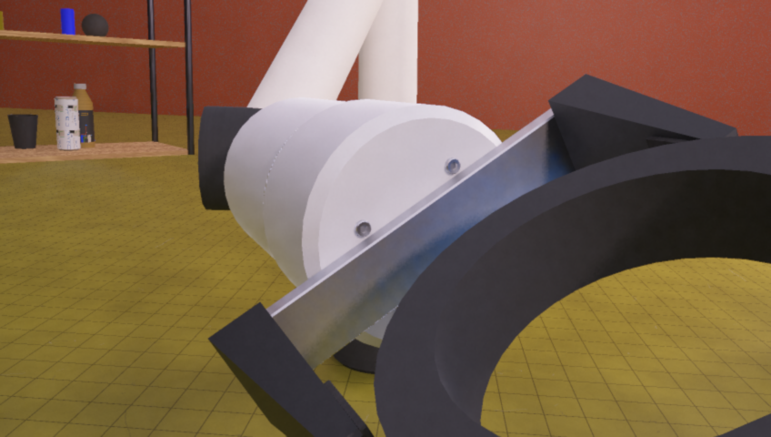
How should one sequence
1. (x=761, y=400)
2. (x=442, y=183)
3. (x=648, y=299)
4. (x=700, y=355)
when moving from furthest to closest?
(x=648, y=299) → (x=700, y=355) → (x=761, y=400) → (x=442, y=183)

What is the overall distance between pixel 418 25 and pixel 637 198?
10.316 ft

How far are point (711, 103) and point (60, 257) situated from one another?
122.22 inches

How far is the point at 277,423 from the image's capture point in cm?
17.0

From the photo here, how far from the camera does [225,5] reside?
3204 mm

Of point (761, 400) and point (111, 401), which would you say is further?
point (761, 400)

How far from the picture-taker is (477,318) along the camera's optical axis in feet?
0.494

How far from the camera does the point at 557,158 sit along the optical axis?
0.685 feet

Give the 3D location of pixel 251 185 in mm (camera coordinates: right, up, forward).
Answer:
(-51, 13, 250)

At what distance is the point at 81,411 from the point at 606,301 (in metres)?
0.509

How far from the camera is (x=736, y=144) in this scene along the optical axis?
14.2 centimetres

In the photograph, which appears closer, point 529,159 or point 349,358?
point 529,159

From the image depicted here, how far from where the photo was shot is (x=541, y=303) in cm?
16.3

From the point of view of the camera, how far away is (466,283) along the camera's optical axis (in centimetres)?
14.9

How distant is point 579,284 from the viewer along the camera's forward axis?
164 mm

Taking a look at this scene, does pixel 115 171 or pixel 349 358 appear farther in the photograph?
pixel 115 171

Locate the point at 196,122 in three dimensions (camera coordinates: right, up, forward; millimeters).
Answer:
(-839, 427, 2919)

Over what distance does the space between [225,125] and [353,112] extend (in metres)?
0.161

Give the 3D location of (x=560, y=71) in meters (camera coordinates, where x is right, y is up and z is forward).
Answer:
(0.840, 0.705, 3.150)

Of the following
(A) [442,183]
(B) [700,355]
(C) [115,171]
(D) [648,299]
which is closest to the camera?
(A) [442,183]

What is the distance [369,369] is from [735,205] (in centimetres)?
38.7

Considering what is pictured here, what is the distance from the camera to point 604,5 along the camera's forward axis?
307.5 cm

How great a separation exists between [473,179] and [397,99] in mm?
295
